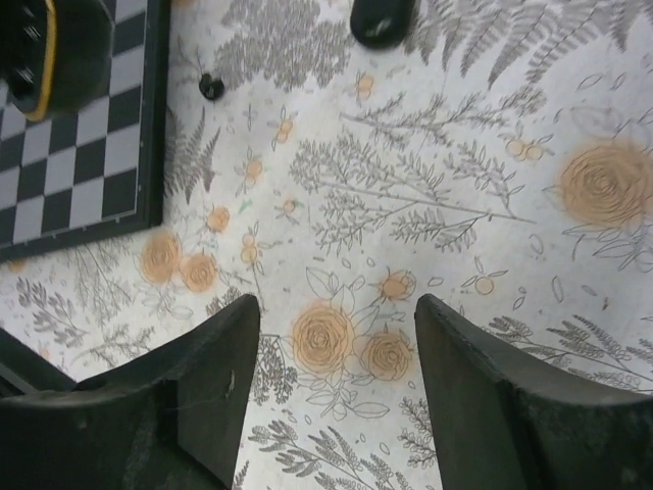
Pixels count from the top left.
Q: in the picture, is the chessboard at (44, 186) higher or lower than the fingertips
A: In the picture, the chessboard at (44, 186) appears higher than the fingertips.
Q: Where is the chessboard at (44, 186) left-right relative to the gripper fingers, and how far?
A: 24.9 centimeters left, more or less.
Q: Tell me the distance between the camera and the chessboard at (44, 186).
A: Approximately 37.0 centimeters.
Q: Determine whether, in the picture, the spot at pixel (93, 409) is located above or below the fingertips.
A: In the picture, the spot at pixel (93, 409) is below the fingertips.
